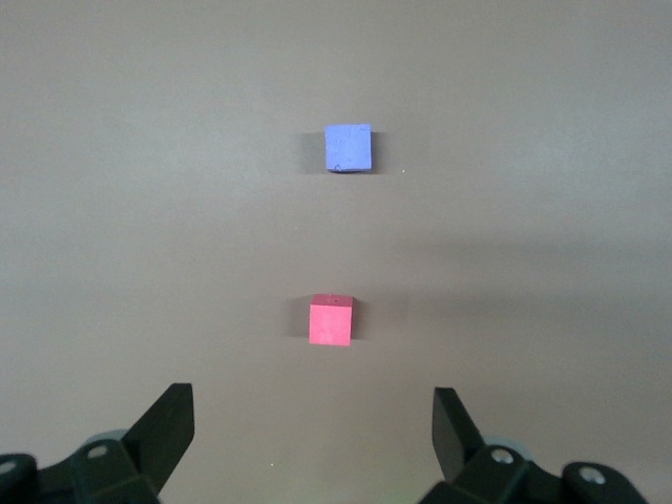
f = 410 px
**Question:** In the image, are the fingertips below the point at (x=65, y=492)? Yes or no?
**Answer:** no

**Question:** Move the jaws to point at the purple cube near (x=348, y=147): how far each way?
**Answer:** right by 21 millimetres, then up by 174 millimetres

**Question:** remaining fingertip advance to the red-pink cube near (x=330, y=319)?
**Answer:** about 420 millimetres

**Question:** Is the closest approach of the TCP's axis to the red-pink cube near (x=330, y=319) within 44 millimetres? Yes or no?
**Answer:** no

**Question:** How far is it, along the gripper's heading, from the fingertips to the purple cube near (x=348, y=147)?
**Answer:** about 397 millimetres

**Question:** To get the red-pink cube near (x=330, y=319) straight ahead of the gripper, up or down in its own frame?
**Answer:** down

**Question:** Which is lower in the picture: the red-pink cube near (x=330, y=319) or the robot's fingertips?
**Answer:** the robot's fingertips

